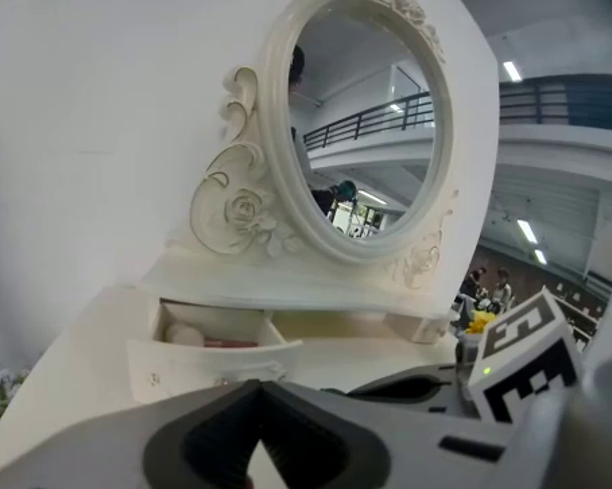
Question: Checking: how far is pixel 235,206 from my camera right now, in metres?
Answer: 0.303 metres or so.

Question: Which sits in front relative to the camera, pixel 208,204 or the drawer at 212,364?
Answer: The drawer at 212,364, it seems.

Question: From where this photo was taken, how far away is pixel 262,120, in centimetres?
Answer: Estimated at 29.9 centimetres.

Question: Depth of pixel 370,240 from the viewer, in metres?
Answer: 0.476 metres.

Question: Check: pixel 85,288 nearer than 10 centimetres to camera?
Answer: No

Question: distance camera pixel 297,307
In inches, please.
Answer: It's roughly 10.4 inches from the lens.

